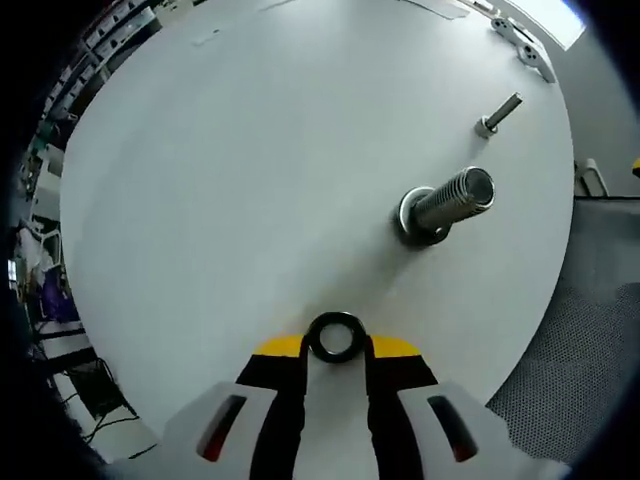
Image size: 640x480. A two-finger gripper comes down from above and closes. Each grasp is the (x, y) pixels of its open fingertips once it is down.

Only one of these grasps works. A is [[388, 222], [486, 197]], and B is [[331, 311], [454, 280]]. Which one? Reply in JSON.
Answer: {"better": "A", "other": "misses"}

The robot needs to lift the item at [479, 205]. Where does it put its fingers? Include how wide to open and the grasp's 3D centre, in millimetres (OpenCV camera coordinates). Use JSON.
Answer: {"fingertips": [[425, 171], [463, 243]], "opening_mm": 41, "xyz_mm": [57, -18, 94]}

